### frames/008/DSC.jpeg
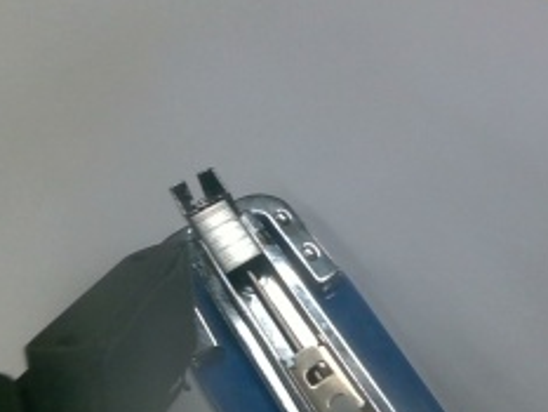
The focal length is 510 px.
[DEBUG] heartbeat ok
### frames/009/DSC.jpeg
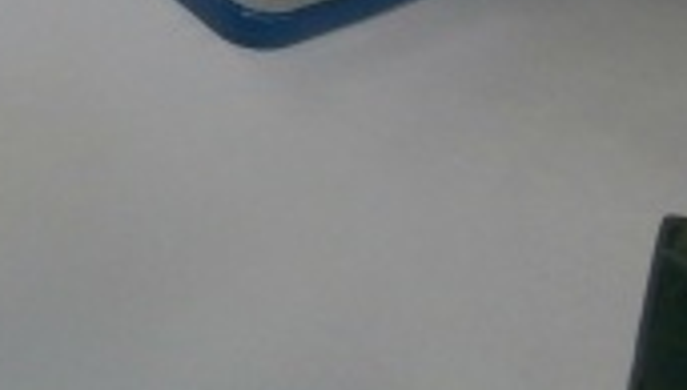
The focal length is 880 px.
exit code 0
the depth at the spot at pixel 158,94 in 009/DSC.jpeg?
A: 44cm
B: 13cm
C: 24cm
C
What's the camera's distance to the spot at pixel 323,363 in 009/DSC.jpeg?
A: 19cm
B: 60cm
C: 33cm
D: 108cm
A
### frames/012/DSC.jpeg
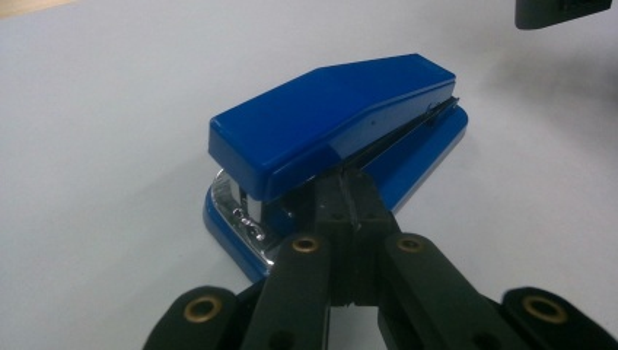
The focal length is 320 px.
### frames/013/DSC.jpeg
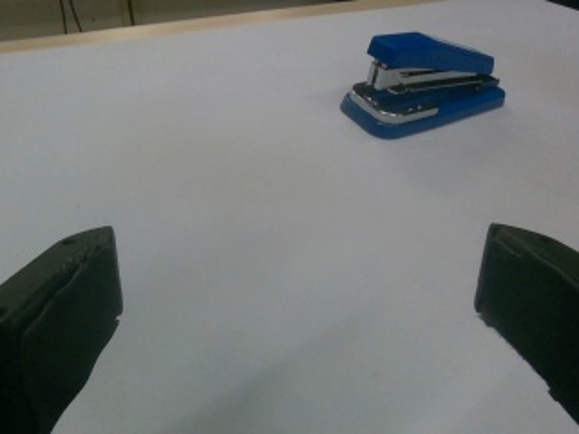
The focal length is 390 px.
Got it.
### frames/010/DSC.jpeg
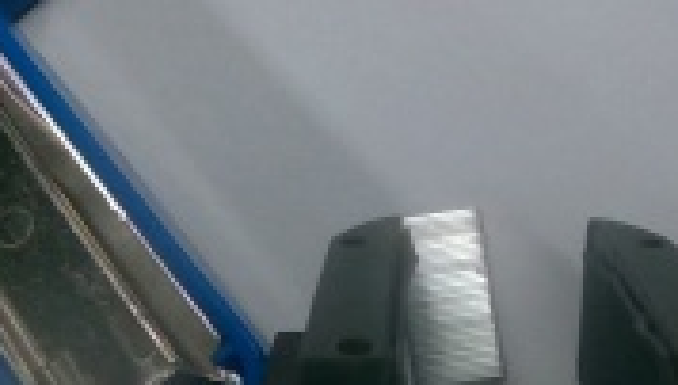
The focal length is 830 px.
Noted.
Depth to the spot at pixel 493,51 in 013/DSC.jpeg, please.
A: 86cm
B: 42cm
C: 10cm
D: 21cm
B
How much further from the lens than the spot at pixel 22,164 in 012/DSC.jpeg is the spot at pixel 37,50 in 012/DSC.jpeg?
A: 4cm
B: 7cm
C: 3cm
A
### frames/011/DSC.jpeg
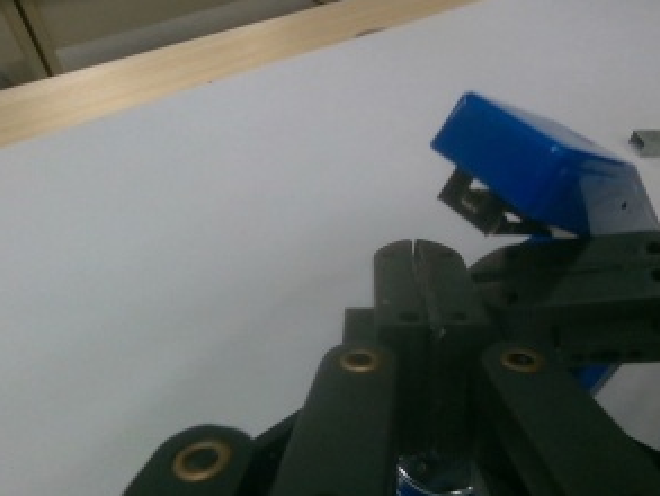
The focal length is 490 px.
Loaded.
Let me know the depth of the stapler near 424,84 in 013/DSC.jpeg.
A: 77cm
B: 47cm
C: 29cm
C
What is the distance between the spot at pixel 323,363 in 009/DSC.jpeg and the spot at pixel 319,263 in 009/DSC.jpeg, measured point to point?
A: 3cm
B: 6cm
A
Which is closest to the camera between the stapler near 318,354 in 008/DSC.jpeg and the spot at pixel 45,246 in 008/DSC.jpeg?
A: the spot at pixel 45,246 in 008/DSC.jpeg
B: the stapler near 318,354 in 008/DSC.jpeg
B
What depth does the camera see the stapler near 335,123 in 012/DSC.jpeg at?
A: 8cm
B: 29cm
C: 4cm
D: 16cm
A
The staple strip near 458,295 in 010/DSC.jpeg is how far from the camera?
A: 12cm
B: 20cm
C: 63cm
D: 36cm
A
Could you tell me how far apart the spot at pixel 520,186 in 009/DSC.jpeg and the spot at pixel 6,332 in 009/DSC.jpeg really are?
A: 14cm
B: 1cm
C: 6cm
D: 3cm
A
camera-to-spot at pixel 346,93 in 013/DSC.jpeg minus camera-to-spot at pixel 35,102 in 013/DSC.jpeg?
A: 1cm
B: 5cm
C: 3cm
B
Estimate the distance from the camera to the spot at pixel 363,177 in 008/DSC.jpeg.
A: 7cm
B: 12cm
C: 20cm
C
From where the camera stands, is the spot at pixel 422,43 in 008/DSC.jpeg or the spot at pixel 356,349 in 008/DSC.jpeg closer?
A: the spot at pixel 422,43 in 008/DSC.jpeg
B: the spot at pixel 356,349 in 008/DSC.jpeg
B
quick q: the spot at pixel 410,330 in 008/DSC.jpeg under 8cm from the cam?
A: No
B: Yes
A
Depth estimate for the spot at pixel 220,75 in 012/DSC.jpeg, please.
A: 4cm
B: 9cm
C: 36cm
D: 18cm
D
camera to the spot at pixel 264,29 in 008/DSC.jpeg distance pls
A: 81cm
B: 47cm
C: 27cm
C
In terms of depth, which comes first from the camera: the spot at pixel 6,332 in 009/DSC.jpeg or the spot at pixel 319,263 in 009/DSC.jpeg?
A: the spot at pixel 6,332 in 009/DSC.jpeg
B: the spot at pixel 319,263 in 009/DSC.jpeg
A
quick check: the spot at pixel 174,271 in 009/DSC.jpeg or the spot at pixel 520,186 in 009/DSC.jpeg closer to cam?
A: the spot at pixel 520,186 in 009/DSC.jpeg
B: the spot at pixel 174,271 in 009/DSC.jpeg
B
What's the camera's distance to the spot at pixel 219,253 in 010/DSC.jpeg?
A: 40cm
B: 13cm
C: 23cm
B
